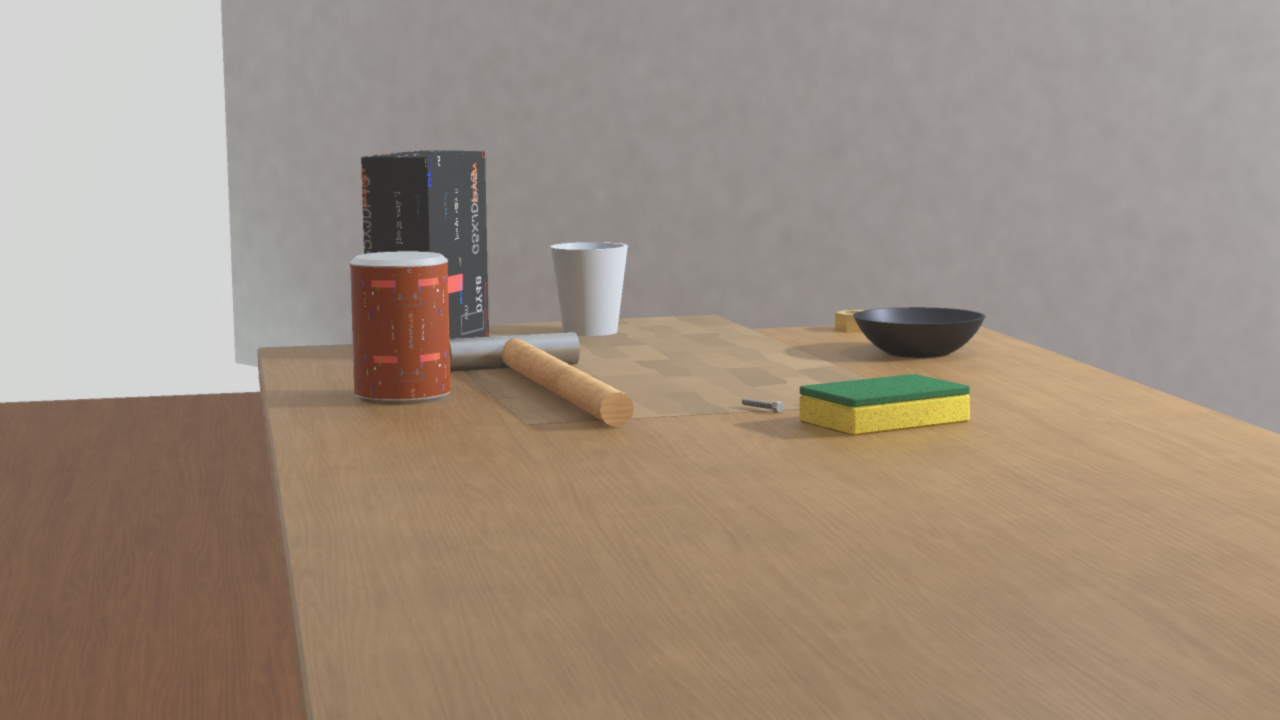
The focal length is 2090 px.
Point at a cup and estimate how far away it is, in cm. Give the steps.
Position in the image: (589, 286)
Edges: (588, 242), (588, 335)
Size in the image = 335 - 242 = 93 px
Physical size ≈ 8.8 cm
Distance from the camera = focal length × physical size / size in the image = 2090 × 8.8 / 93 = 197.8 cm
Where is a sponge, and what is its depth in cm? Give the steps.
Position in the image: (884, 404)
Edges: (799, 413), (968, 395)
Size in the image = √((968 - 799)² + (413 - 395)²) = 170 px
Physical size ≈ 12.0 cm
Distance from the camera = focal length × physical size / size in the image = 2090 × 12.0 / 170 = 147.5 cm
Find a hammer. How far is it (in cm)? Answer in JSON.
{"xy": [545, 369], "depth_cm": 162.0}
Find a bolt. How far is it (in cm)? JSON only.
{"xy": [767, 405], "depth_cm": 153.9}
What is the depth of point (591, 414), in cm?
151.1
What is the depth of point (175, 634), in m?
3.617
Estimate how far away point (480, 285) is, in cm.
188.1
